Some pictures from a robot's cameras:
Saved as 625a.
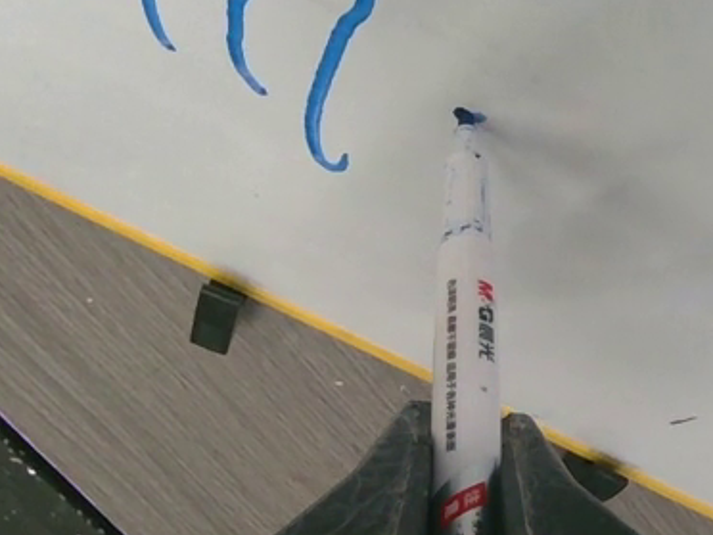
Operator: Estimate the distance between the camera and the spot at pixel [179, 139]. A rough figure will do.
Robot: Around 9 in
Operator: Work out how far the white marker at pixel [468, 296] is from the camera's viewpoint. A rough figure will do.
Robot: Around 5 in
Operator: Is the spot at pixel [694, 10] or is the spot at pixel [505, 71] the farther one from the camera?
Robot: The spot at pixel [505, 71]
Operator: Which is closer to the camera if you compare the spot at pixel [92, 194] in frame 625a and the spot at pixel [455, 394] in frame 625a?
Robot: The spot at pixel [455, 394] in frame 625a
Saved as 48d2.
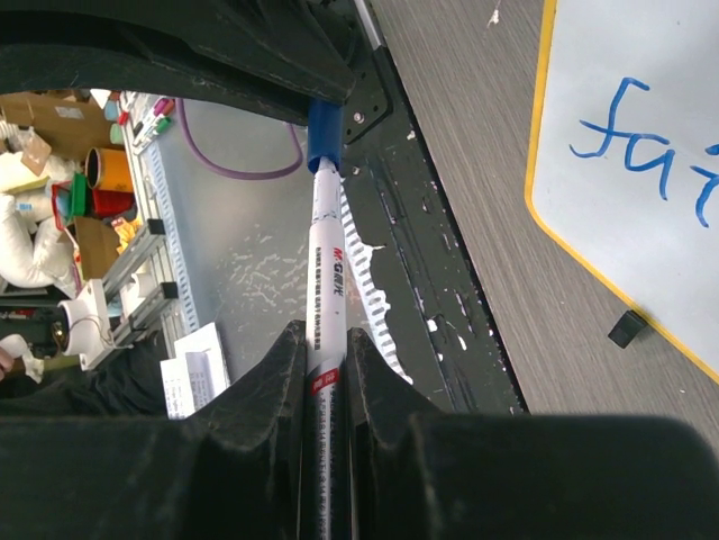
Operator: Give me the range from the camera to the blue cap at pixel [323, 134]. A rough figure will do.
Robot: Around 6 in
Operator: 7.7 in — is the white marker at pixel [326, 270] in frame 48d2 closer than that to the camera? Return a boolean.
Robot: True
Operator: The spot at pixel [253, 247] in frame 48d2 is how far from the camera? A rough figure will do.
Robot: Around 25 in
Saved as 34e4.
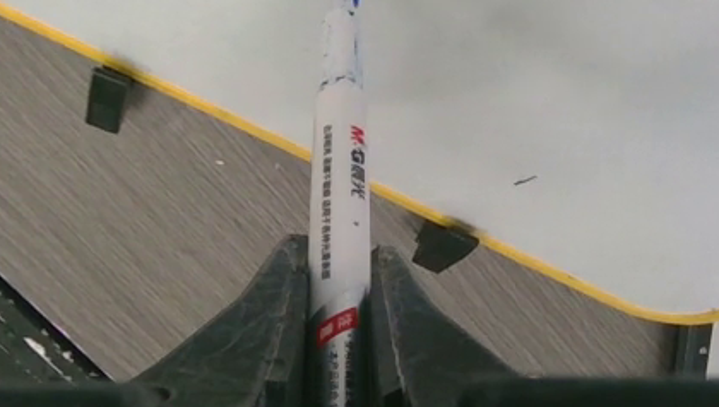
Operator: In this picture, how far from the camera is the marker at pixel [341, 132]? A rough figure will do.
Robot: Around 5 in
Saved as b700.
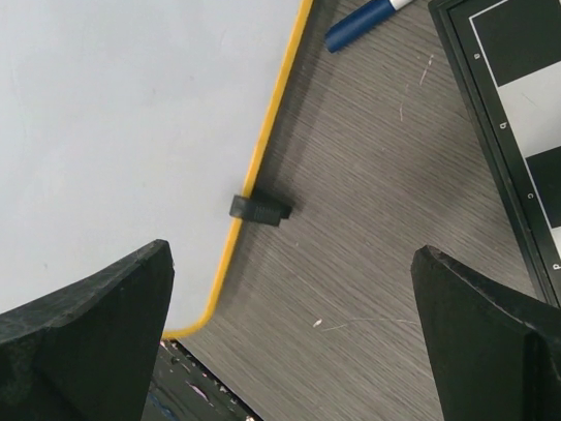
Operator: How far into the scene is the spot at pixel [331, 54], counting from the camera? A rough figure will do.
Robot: Around 10 in
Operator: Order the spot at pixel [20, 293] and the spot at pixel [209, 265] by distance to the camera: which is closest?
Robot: The spot at pixel [20, 293]
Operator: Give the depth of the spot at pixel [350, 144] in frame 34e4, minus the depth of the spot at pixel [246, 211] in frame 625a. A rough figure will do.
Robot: -4 in
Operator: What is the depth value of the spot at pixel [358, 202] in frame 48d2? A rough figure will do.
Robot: Around 20 in
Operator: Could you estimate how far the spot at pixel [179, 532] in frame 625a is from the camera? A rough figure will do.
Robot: Around 13 in
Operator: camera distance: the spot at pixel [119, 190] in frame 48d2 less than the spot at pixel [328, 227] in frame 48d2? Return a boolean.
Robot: False
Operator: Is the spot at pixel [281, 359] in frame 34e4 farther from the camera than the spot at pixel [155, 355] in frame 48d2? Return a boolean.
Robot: False
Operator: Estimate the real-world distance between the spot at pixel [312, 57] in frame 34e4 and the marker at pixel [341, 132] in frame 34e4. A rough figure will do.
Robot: Around 4 in
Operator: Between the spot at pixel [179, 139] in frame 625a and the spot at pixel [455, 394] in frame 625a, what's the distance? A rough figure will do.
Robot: Around 5 in
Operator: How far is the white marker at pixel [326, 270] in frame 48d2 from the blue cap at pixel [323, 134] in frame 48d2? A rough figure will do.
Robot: Around 2 in
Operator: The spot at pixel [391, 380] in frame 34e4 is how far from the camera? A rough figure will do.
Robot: Around 3 in
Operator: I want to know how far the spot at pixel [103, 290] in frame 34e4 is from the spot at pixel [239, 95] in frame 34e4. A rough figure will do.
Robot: Around 5 in
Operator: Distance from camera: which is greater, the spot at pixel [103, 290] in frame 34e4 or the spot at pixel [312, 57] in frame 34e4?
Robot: The spot at pixel [103, 290] in frame 34e4
